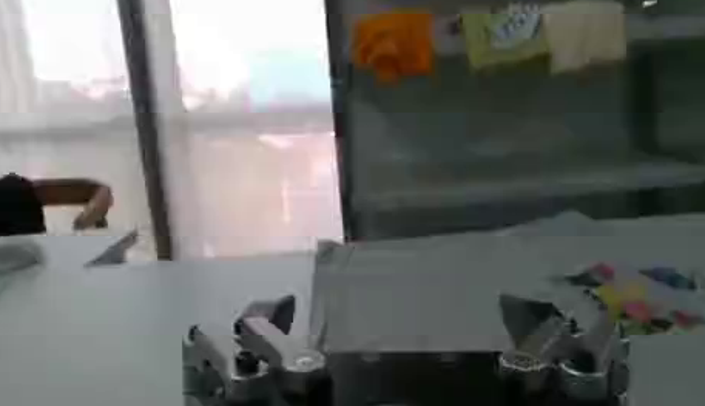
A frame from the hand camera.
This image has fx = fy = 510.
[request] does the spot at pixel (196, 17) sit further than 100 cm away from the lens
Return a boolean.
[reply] true
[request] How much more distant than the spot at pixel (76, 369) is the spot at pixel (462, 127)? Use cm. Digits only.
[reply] 114
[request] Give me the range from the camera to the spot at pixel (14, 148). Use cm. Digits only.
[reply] 188
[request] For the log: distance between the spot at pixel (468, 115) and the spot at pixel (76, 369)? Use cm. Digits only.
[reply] 134
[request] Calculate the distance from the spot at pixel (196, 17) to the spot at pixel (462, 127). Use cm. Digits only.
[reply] 97
